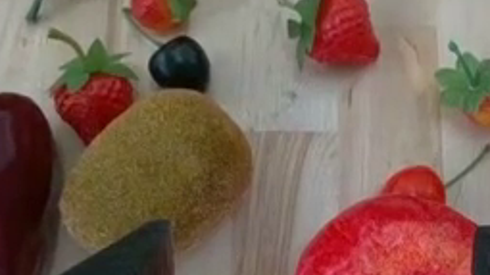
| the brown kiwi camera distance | 21.2 centimetres |
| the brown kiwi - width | 6.6 centimetres |
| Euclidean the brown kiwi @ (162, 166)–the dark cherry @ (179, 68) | 5.7 centimetres |
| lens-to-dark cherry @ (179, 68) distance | 25.4 centimetres |
